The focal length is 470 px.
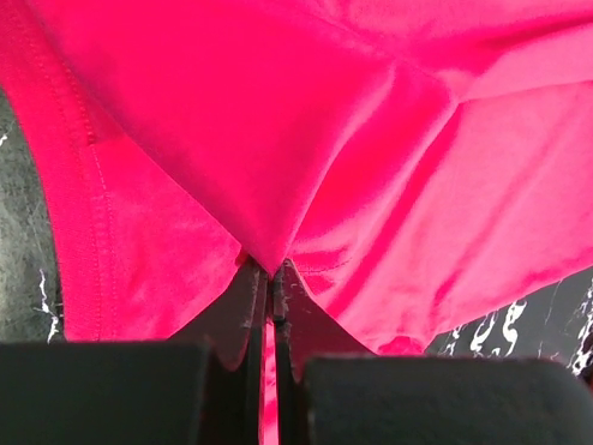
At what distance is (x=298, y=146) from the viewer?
0.171 metres

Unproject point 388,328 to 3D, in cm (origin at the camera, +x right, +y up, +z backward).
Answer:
(6.9, -7.9, -35.9)

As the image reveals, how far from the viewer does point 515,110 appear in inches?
13.09

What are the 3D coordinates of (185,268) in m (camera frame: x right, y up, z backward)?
(-0.062, -0.025, -0.258)

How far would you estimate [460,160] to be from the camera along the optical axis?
0.324m

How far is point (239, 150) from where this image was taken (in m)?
0.167

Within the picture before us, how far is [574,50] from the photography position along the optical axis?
32.6 cm

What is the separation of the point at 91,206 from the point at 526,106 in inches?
11.67

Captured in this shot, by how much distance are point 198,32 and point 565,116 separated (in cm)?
30.7

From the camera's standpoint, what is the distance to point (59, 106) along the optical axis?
19.3cm

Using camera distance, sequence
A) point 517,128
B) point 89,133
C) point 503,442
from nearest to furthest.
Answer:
point 503,442, point 89,133, point 517,128

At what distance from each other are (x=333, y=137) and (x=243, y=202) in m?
0.048

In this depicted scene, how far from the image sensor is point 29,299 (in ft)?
0.753

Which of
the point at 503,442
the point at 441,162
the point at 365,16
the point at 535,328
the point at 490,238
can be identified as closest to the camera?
the point at 503,442

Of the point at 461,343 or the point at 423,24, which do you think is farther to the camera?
the point at 461,343

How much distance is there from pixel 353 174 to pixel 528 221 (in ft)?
0.798

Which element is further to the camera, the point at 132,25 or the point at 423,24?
the point at 423,24

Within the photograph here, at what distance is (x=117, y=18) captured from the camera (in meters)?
0.169

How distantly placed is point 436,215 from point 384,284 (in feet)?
0.202

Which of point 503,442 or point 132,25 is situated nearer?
point 503,442

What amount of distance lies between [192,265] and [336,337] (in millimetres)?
189

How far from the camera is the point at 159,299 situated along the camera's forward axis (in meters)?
0.258

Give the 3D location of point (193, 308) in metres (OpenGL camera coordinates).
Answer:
(-0.060, -0.050, -0.272)
